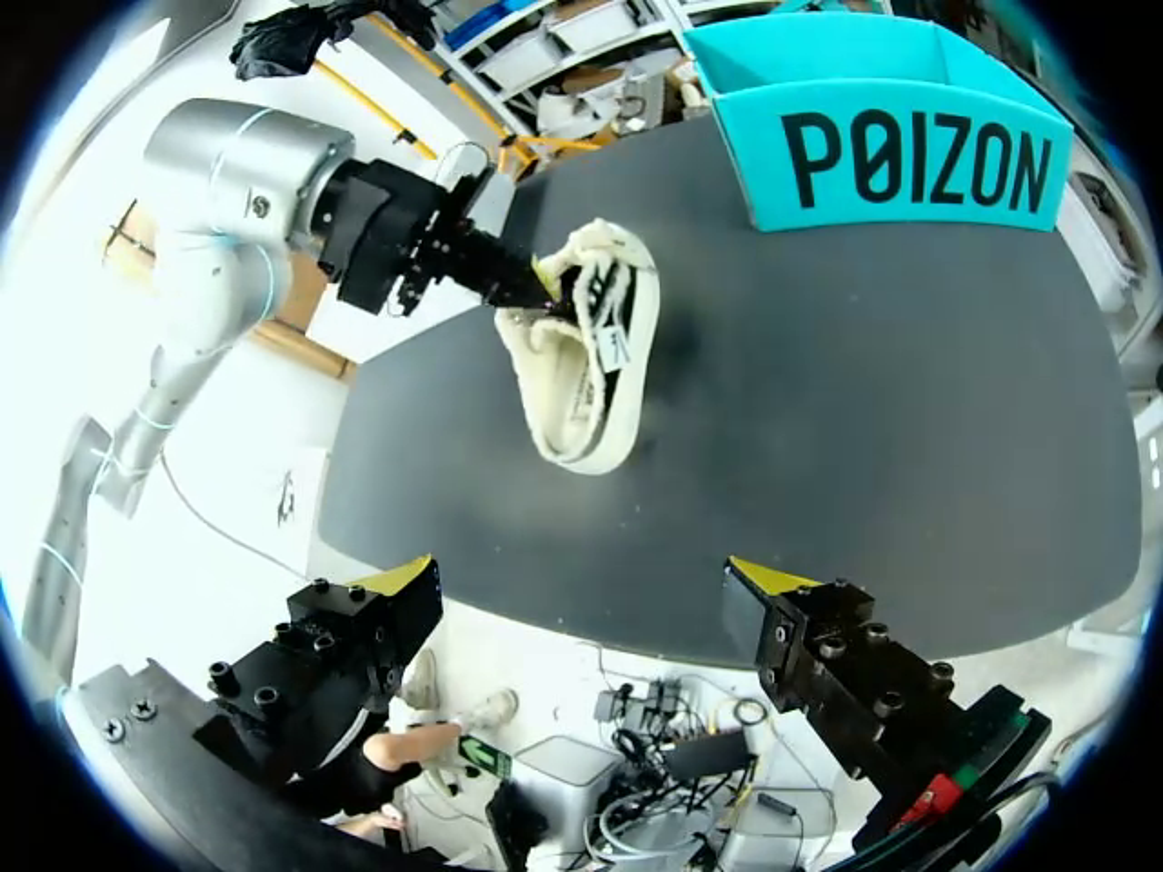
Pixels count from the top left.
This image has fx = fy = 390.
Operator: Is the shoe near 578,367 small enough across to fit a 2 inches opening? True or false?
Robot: False
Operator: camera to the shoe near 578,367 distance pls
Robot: It's roughly 13.3 inches from the lens.
